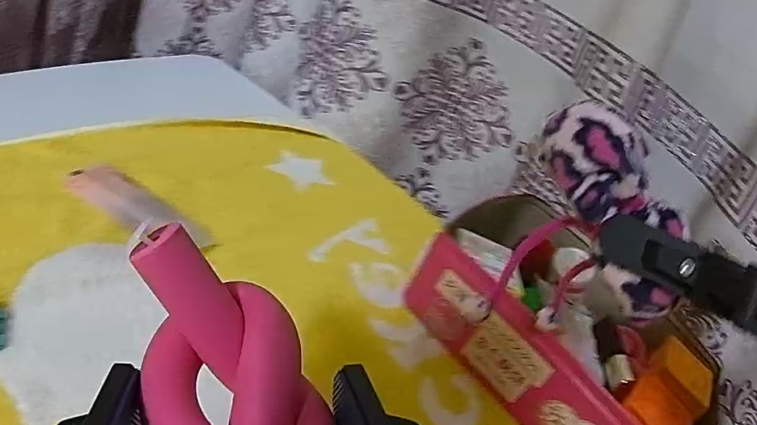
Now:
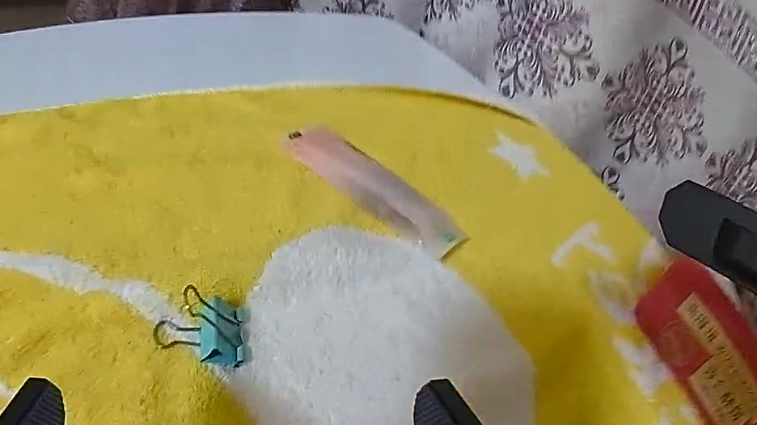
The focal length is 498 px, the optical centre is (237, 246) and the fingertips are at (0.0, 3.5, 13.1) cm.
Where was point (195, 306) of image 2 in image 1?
out of view
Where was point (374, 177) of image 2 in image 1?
[135, 202]
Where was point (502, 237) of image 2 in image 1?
[260, 241]
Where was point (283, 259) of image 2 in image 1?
[40, 271]
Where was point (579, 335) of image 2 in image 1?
[329, 318]
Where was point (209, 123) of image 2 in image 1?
[11, 169]
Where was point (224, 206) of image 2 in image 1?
[8, 234]
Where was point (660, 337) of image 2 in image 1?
[426, 315]
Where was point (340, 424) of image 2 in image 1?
[76, 392]
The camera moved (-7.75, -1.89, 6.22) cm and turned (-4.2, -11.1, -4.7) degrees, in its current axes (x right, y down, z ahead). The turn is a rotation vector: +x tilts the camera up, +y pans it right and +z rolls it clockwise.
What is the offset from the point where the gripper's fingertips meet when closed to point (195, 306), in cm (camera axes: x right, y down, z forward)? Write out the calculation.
Same point in image 1: out of view, so can't triangulate
Estimated depth ≈ 20.4 cm
Right of the camera = (x - centre x) × depth / focal length = (195 - 237) × 20.4 / 498 = -1.7 cm
Down from the camera = (y - centre y) × depth / focal length = (306 - 246) × 20.4 / 498 = 2.5 cm
From the fingertips = (right, down, depth) - fingertips = (-1.7, 2.5, 20.4) - (0.0, 3.5, 13.1) = (-1.7, -1.0, 7.3) cm
Between the fingers? no
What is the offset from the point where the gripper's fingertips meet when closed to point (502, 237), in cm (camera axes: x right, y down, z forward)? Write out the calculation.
Same point in image 1: (260, 241)
Lens distortion: too large to triangulate
Estimated depth ≈ 26.6 cm
Right of the camera ≈ 15.7 cm
Down from the camera ≈ -0.5 cm
From the fingertips = (right, down, depth) - fingertips = (15.7, -0.5, 26.6) - (0.0, 3.5, 13.1) = (15.7, -4.0, 13.5) cm
Between the fingers? no
